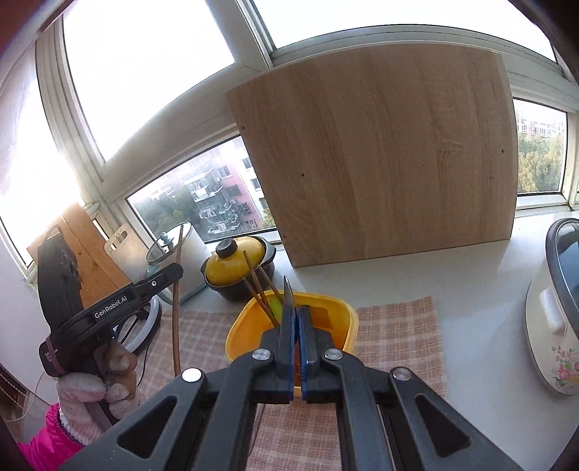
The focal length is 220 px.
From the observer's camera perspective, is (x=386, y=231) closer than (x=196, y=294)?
Yes

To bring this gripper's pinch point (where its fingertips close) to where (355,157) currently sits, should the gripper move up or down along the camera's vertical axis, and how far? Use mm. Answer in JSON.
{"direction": "up", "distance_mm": 199}

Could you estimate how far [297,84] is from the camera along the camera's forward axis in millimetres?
295

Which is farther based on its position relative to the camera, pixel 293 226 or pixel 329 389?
pixel 293 226

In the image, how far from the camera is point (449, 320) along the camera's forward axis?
288mm

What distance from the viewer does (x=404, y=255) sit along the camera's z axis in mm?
431

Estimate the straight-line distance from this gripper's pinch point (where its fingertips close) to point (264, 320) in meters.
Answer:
0.181

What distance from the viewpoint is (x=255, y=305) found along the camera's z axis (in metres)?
0.286

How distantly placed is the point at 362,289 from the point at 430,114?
347 mm

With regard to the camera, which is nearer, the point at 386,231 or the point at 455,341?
the point at 455,341

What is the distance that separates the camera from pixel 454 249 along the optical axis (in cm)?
38.7

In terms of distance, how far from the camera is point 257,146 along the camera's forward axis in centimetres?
37.7

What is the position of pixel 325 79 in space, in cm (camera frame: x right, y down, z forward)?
(5.6, -28.1, 27.9)

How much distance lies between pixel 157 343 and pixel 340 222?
0.539 m

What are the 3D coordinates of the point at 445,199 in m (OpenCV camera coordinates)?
(0.292, -0.100, 0.341)

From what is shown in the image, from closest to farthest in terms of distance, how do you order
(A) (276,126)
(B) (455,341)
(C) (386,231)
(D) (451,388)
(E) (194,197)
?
1. (D) (451,388)
2. (B) (455,341)
3. (A) (276,126)
4. (C) (386,231)
5. (E) (194,197)

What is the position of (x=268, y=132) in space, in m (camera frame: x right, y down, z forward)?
(-0.042, -0.214, 0.357)

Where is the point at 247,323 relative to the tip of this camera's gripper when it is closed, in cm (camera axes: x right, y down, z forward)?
(-5.9, 5.7, 14.9)

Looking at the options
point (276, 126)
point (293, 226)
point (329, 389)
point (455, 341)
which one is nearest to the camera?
point (329, 389)

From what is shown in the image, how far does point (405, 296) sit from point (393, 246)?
0.116m

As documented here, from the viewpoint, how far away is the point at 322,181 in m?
0.390

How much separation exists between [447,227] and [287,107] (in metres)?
0.382

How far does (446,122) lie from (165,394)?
45.4 cm

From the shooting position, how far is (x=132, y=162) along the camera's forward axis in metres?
0.486

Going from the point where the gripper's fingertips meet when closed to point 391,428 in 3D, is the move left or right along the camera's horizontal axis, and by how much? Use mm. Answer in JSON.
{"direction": "right", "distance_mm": 32}

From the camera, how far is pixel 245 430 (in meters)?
0.045

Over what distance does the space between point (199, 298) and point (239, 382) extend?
21.79 inches
